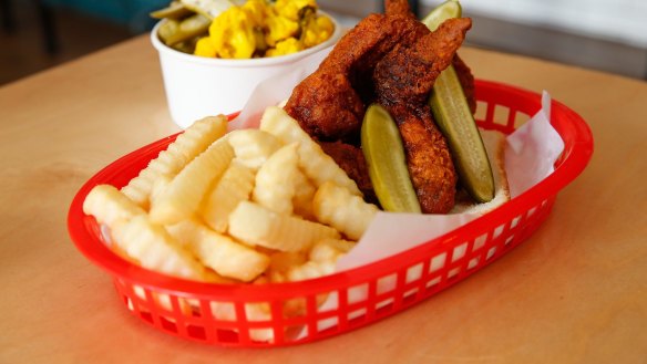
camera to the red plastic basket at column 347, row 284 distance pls I'd estimate 46.7 cm.
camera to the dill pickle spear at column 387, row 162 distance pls I'd estimate 55.4 cm.
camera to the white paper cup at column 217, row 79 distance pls I'd estimate 66.9 cm.
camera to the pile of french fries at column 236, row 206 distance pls I'd estimate 48.4 cm.
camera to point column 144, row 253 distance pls I'd estimate 47.3 cm.
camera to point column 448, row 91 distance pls I'd estimate 58.5 cm.
